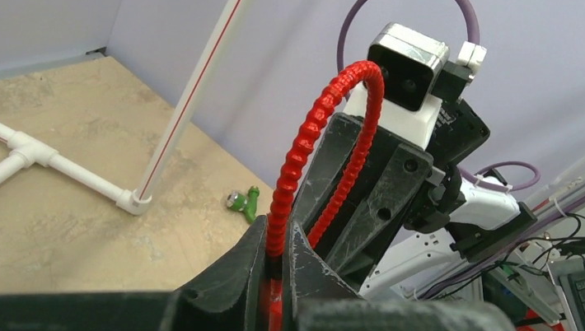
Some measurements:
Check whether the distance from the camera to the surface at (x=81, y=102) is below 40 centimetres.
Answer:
no
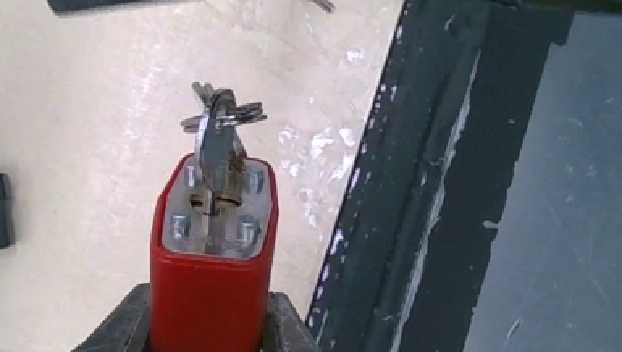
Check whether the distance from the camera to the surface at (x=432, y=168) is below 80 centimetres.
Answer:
yes
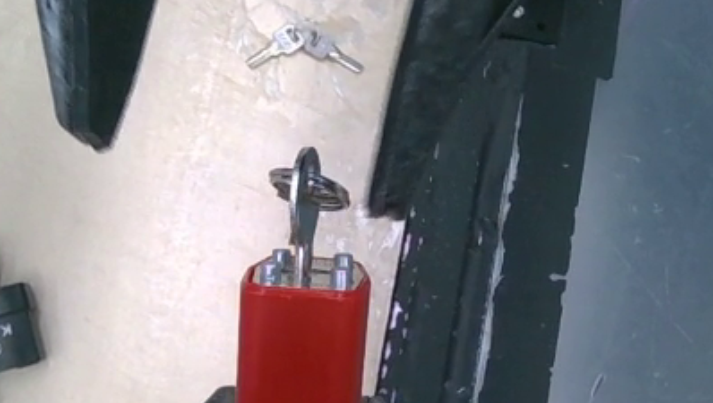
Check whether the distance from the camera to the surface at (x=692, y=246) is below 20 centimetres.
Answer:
no
